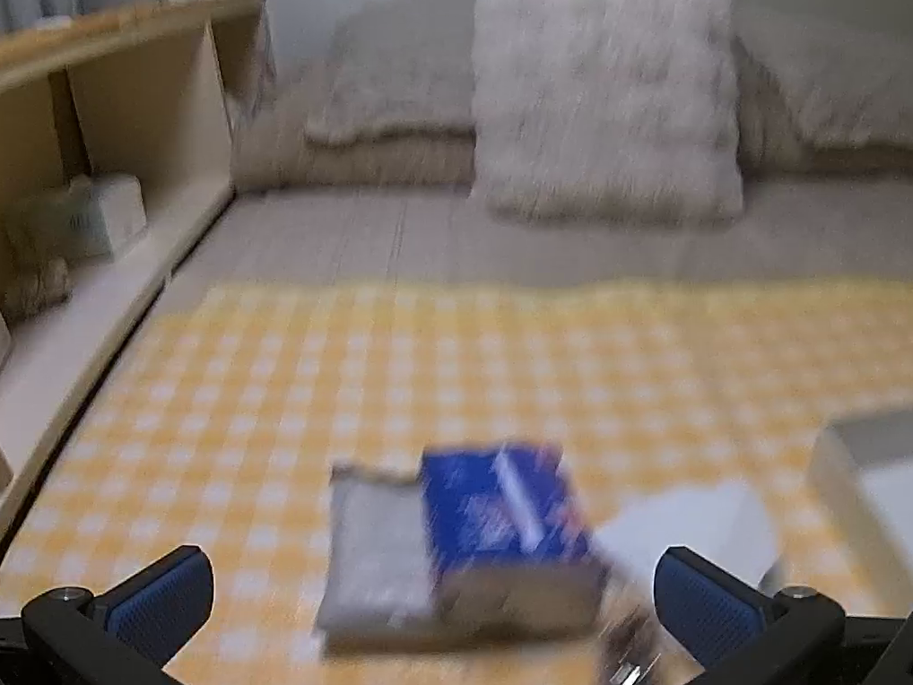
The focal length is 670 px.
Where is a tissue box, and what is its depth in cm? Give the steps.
Location: (512, 557)
Endpoints: (430, 549), (588, 535)
Span in the image = sqrt((588 - 430)**2 + (549 - 535)**2) = 159 px
Real span ~ 7.6 cm
Depth = focal length * real span / span in the image = 670 * 7.6 / 159 = 32.0 cm
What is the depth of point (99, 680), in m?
0.070
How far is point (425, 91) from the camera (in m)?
0.858
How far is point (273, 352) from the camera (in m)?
0.570
